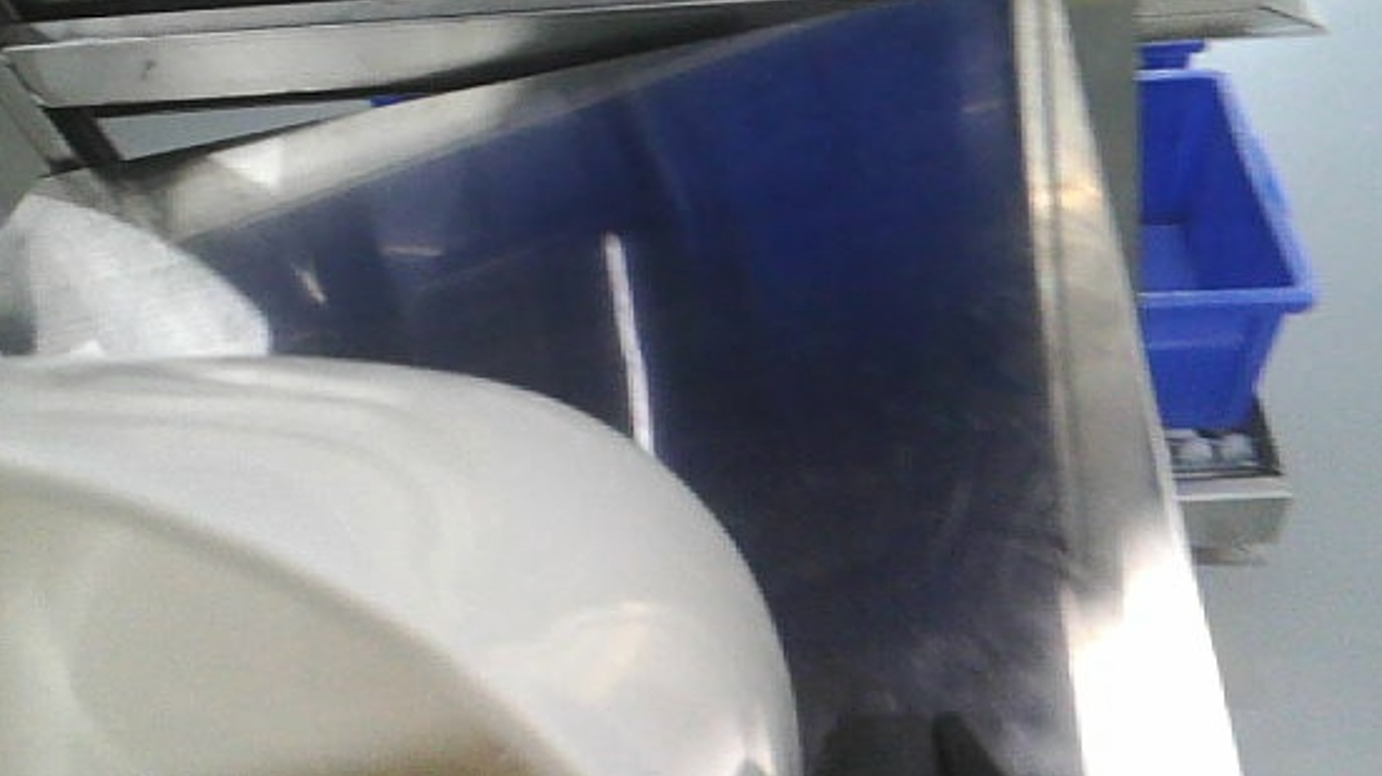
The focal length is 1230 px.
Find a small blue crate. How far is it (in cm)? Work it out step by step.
Position in the image: (1218, 224)
Endpoints: (1224, 78), (1228, 425)
Apparent size = sqrt((1228 - 1224)^2 + (425 - 78)^2) = 347 px
True size ≈ 36.0 cm
Depth = focal length * true size / apparent size = 1230 * 36.0 / 347 = 127.6 cm
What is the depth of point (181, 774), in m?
0.158
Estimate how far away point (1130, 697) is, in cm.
31.9
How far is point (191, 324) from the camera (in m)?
0.590
